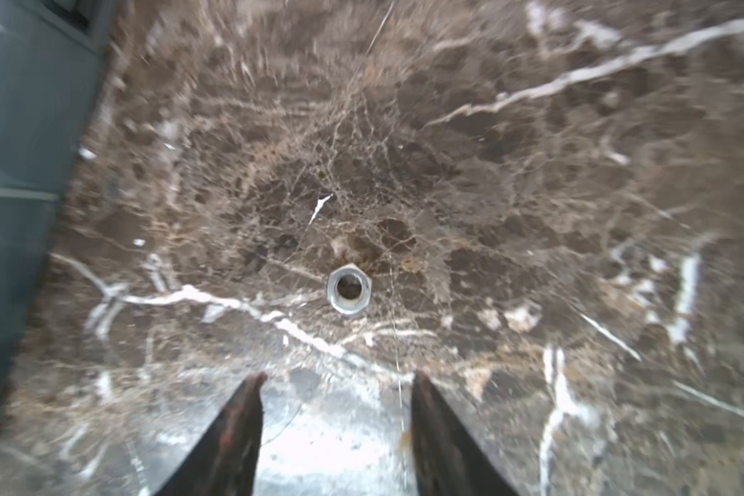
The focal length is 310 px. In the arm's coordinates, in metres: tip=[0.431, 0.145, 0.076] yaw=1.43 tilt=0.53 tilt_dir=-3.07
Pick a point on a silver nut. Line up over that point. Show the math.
Silver nut: pixel (350, 282)
Where the gripper would land: (351, 331)
Offset right in the picture ≈ 0.000 m
Offset up in the picture ≈ 0.023 m
Picture right, in the arm's axes = (cos(yaw), sin(yaw)) = (cos(1.43), sin(1.43)) = (0.140, 0.990)
Picture up, in the arm's axes = (-sin(yaw), cos(yaw)) = (-0.990, 0.140)
Move = offset right · picture right + offset up · picture up = 0.000 · (0.140, 0.990) + 0.023 · (-0.990, 0.140) = (-0.023, 0.003) m
New position = tip + move = (0.431, 0.145) + (-0.023, 0.003) = (0.408, 0.148) m
Length of the move = √((-0.023)² + 0.003²) = 0.023 m
Lined up before moving (within 0.02 m)? 0.023 ≥ 0.02, so no
